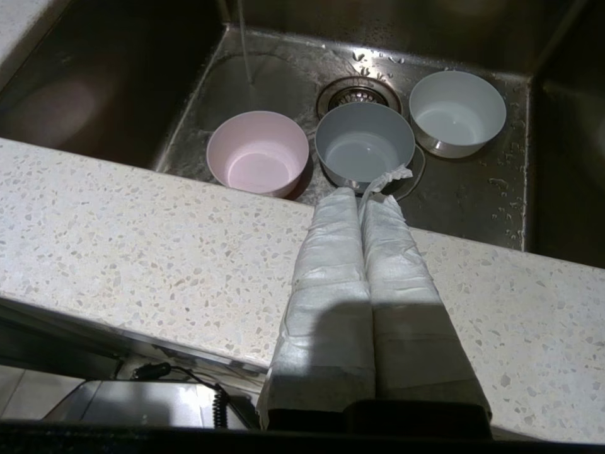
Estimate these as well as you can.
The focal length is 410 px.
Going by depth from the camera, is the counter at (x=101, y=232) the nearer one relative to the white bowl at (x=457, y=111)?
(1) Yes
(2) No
1
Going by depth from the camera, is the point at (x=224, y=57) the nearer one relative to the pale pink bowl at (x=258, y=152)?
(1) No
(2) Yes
1
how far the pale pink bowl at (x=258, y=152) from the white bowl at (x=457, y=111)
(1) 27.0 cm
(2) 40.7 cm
1
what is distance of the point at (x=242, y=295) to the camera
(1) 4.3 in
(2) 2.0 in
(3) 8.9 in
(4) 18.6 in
3
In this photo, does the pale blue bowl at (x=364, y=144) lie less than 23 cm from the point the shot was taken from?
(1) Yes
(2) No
2
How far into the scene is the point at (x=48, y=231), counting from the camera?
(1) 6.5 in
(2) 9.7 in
2
